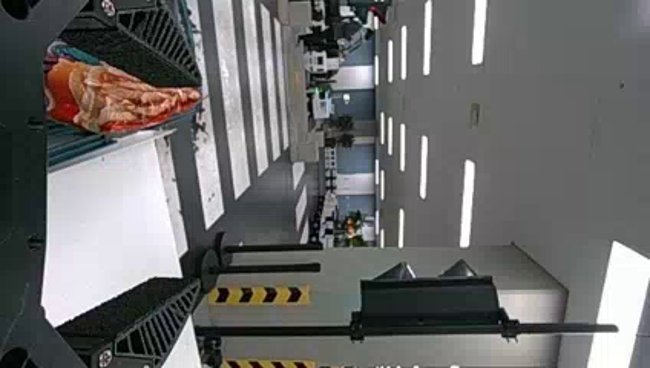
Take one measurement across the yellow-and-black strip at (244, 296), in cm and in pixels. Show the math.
True size ≈ 77.6 cm
Edge pixels: (209, 296), (308, 296)
Size in the image = 308 − 209 = 99 px
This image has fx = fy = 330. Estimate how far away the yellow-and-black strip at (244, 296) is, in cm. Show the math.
Depth = focal length × true size ÷ size in the image = 330 × 77.6 ÷ 99 = 258.7 cm
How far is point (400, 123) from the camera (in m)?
8.98
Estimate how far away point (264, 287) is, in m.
2.60
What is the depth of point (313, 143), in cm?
697.7
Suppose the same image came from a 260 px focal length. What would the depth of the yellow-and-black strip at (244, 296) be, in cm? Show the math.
Depth = focal length × true size ÷ size in the image = 260 × 77.6 ÷ 99 = 203.8 cm
